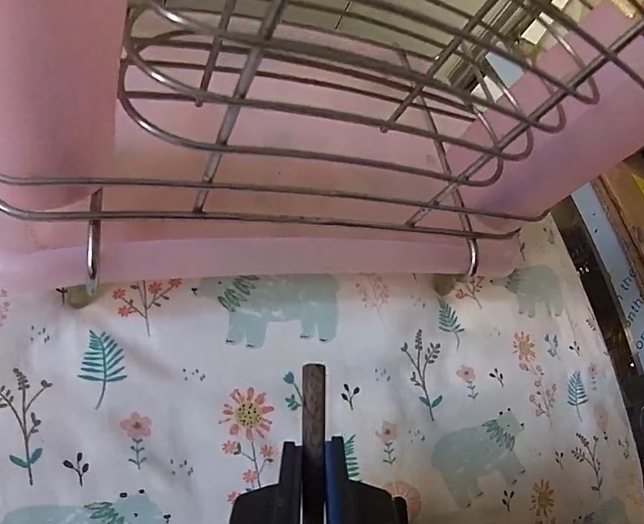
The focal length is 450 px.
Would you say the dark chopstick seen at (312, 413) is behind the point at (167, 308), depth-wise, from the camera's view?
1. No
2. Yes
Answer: 1
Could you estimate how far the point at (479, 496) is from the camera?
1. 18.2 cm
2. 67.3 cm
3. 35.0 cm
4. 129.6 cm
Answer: 1
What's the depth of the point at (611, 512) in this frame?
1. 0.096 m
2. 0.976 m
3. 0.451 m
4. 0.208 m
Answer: 4
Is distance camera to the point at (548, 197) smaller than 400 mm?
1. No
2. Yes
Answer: 2
